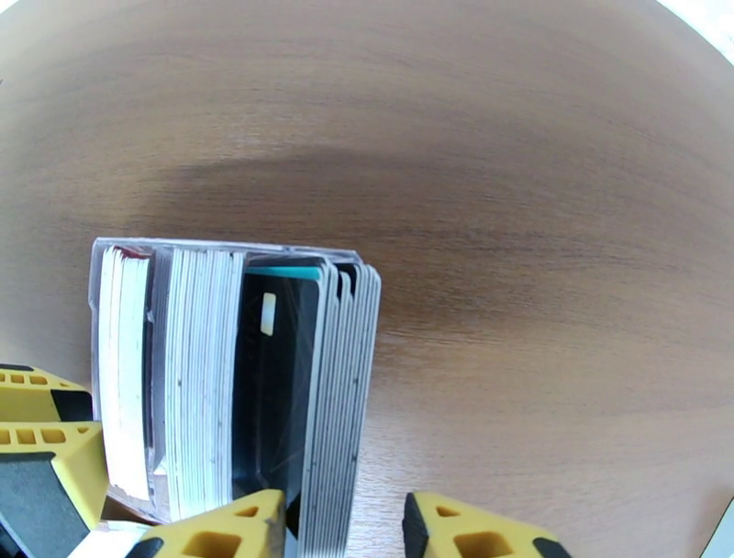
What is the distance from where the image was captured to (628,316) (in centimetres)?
16.7

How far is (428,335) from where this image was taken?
0.17 meters

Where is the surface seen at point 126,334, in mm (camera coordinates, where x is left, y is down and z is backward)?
(77, 10, -108)

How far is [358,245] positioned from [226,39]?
0.442 feet

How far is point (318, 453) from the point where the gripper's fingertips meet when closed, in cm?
1.7

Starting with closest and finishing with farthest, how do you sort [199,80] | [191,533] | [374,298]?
[191,533]
[374,298]
[199,80]

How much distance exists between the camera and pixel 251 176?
0.16 metres

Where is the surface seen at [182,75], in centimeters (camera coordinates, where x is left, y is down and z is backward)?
(9.4, -11.8, -15.7)

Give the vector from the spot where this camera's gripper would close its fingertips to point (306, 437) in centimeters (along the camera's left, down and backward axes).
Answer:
(1.6, -1.7, 0.1)

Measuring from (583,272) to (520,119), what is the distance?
8.1cm

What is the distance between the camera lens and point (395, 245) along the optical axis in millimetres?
164

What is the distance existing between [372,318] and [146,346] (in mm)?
77

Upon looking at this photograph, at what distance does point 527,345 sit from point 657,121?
0.17m

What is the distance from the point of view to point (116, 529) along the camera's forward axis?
0.540 ft

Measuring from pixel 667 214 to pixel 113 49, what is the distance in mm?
349

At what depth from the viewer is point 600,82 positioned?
0.528 ft

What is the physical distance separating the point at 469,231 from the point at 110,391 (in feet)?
0.51

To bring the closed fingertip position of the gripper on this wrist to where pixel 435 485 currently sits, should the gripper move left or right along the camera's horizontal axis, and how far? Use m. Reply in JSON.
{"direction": "right", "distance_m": 0.033}

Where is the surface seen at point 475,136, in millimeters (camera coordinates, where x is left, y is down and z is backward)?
(-53, -77, -162)

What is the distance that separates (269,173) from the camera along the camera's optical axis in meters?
0.16

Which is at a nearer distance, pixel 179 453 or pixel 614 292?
pixel 179 453

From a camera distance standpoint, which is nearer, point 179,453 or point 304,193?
point 179,453

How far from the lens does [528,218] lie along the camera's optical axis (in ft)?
0.54

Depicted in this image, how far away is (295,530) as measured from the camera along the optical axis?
0.09m

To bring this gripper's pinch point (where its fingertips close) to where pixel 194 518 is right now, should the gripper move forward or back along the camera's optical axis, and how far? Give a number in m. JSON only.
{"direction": "back", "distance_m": 0.023}

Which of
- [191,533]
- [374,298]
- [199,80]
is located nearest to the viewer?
[191,533]
